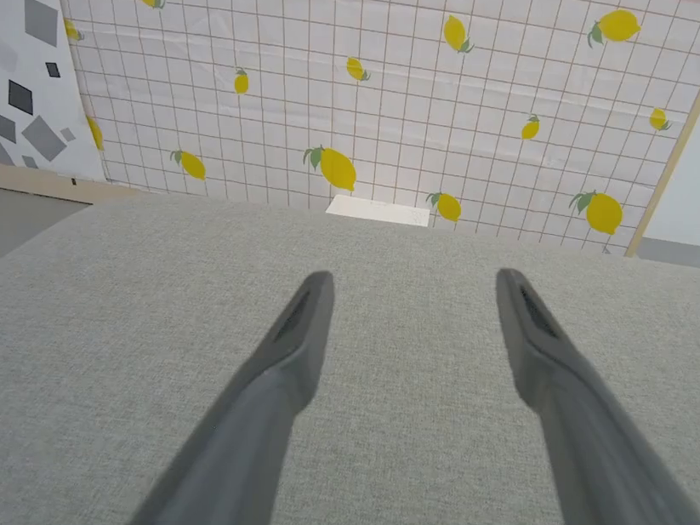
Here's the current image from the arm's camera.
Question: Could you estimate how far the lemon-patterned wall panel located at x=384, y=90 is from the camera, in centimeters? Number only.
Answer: 79.0

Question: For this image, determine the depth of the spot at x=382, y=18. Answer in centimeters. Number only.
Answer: 72.5

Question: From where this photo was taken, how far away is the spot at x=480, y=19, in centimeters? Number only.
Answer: 68.9

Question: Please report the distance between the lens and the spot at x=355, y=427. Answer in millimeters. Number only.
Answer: 211

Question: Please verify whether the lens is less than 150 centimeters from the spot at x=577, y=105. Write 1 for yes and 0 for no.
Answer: 1

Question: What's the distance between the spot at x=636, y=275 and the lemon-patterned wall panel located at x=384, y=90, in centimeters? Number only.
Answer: 59.1

